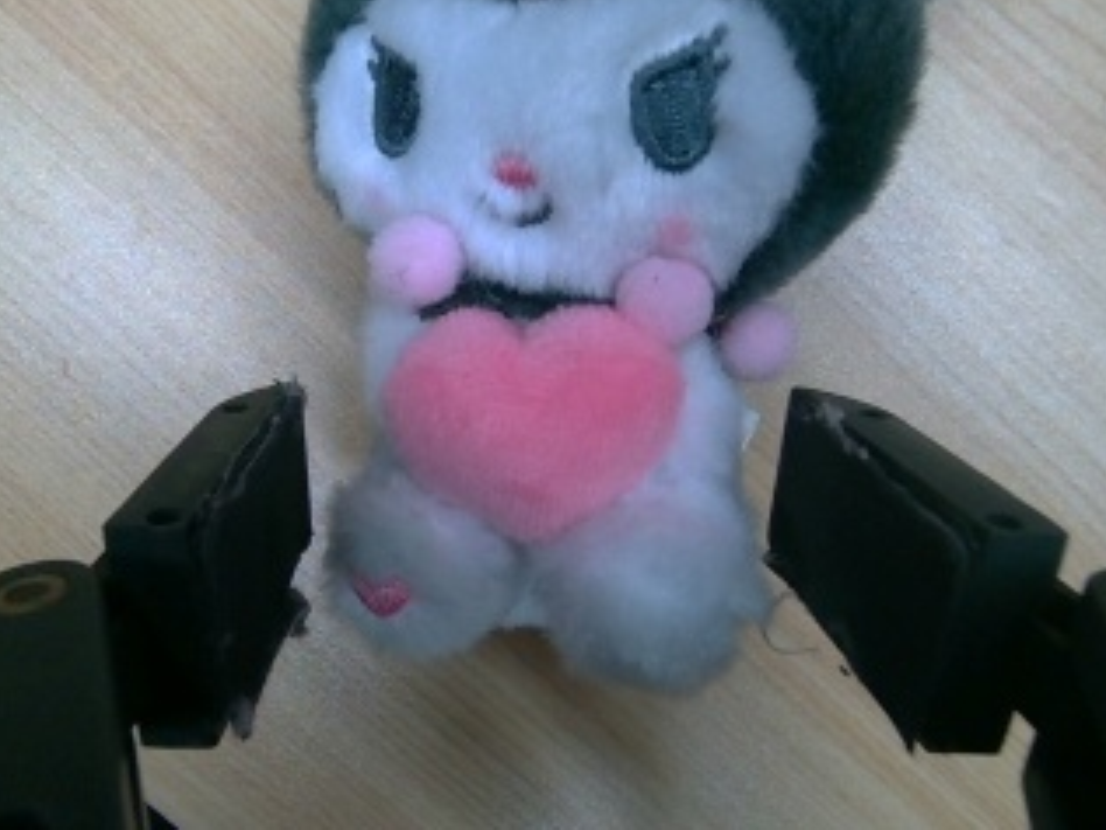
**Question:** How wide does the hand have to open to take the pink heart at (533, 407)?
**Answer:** 2.7 cm

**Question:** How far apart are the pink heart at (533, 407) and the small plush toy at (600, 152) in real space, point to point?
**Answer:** 2.7 cm

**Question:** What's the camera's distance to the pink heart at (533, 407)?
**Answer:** 7.7 cm

